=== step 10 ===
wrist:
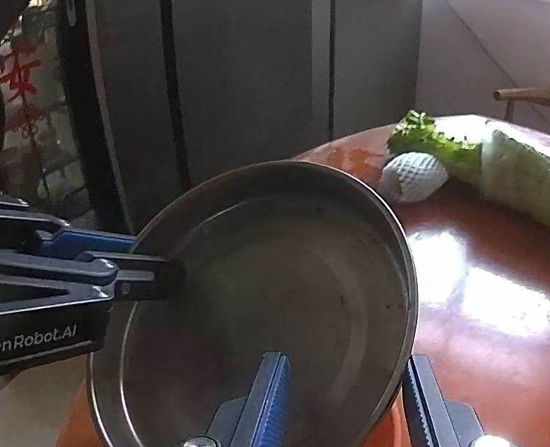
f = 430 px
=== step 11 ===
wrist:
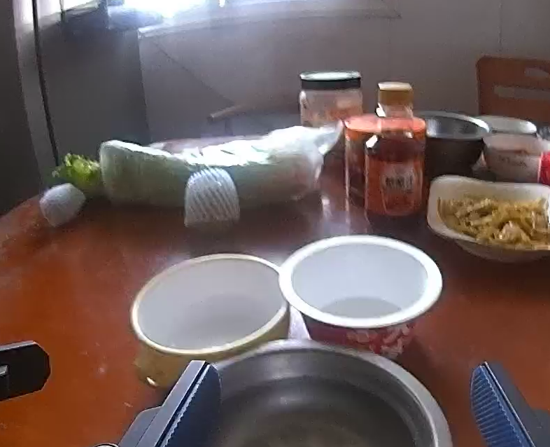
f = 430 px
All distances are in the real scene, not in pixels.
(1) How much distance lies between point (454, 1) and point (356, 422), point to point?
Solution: 142.5cm
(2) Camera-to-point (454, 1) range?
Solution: 121.9cm
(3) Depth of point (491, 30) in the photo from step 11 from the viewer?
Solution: 123.5cm
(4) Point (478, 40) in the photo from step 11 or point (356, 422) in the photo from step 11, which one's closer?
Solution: point (356, 422) in the photo from step 11
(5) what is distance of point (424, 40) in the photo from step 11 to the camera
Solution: 130.1cm
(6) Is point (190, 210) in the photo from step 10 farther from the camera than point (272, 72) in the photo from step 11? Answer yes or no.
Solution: no
